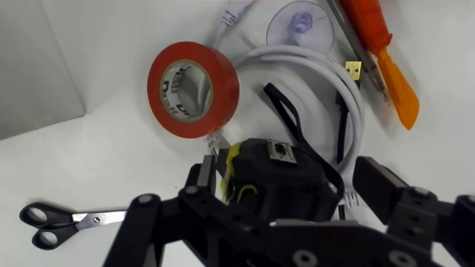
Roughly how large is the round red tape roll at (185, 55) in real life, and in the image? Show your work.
Real size ≈ 6.5 cm
Edges: (177, 135), (207, 47)
Apparent size = √((207 - 177)² + (135 - 47)²) = 93 px
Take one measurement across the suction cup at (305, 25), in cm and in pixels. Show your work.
Real size ≈ 4.4 cm
Edges: (271, 20), (333, 30)
Apparent size = √((333 - 271)² + (30 - 20)²) = 63 px
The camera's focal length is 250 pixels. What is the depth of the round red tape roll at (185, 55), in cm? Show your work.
Depth = focal length · real size / apparent size = 250 · 6.5 / 93 = 17.5 cm
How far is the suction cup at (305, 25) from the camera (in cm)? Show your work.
Depth = focal length · real size / apparent size = 250 · 4.4 / 63 = 17.5 cm
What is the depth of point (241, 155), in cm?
15.4
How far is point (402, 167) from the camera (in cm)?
20.1
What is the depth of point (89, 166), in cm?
23.2
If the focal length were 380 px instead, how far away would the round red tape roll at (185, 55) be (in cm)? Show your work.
Depth = focal length · real size / apparent size = 380 · 6.5 / 93 = 26.6 cm
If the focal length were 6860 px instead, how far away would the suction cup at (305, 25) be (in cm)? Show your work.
Depth = focal length · real size / apparent size = 6860 · 4.4 / 63 = 479.1 cm
